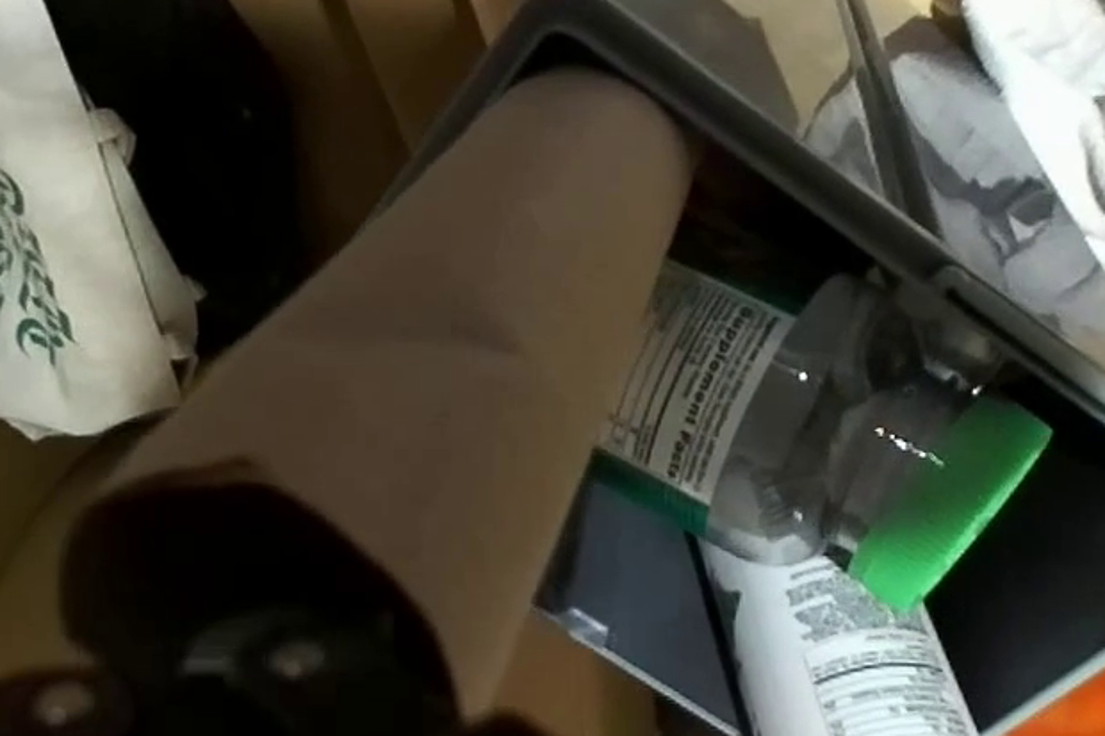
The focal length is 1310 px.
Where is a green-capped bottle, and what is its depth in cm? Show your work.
Location: (954, 501)
Endpoints: (756, 560), (885, 292)
Span in the image = √((885 - 756)² + (560 - 292)²) = 297 px
Real span ≈ 7.2 cm
Depth = focal length × real span / span in the image = 1310 × 7.2 / 297 = 31.8 cm
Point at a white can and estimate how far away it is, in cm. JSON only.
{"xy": [863, 683], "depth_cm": 29.6}
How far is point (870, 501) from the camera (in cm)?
31.1
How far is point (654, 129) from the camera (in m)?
0.269
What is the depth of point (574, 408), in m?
0.174
